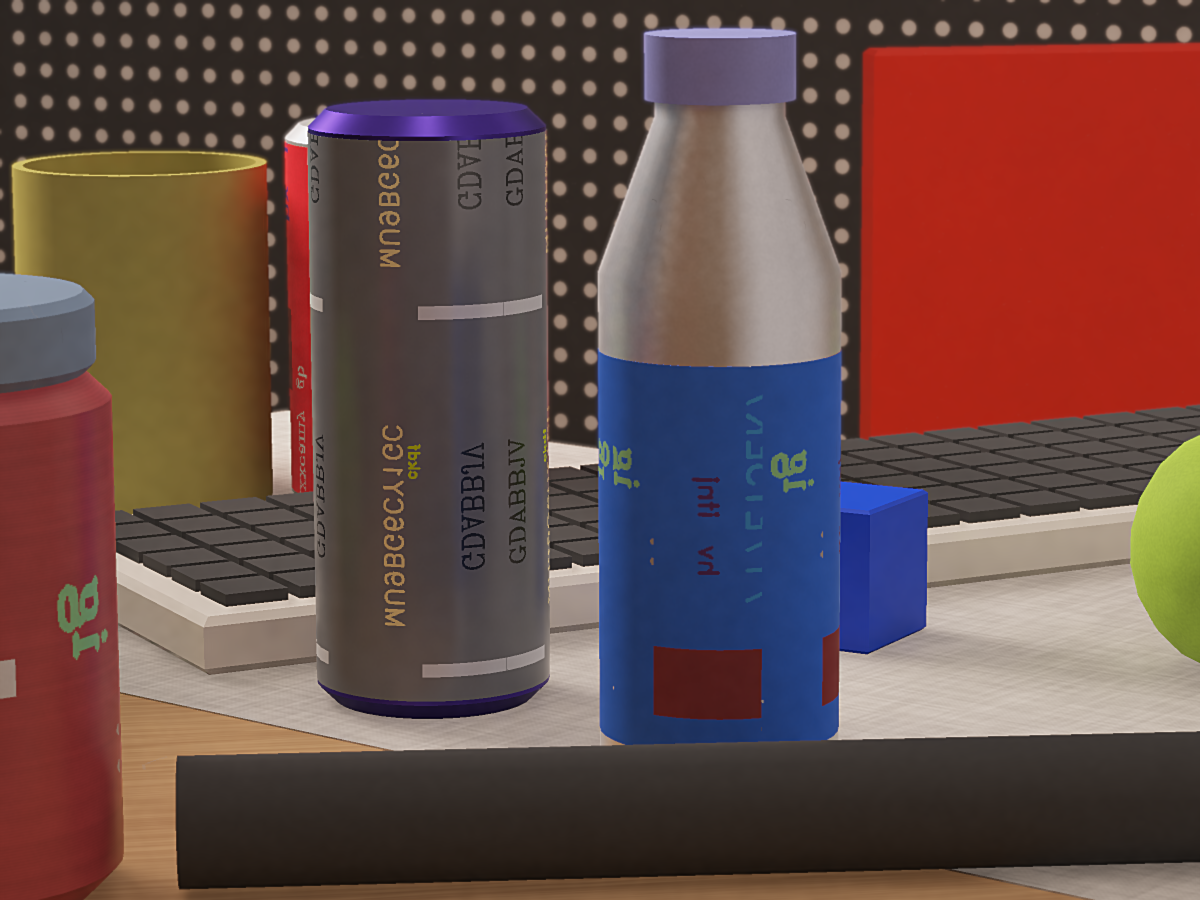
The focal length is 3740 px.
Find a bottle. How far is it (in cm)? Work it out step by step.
Position in the image: (719, 413)
Opposite edges: (720, 28), (720, 742)
Span in the image = 742 - 28 = 714 px
Real span ≈ 14.0 cm
Depth = focal length · real span / span in the image = 3740 · 14.0 / 714 = 73.3 cm
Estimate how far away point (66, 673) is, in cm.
67.6
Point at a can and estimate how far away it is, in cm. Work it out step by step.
Position in the image: (430, 405)
Opposite edges: (426, 99), (431, 718)
Span in the image = √((431 - 426)² + (718 - 99)²) = 619 px
Real span ≈ 13.8 cm
Depth = focal length · real span / span in the image = 3740 · 13.8 / 619 = 83.4 cm
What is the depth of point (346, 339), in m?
0.818
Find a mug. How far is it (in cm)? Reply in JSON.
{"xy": [165, 309], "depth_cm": 105.2}
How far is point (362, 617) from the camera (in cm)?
82.7
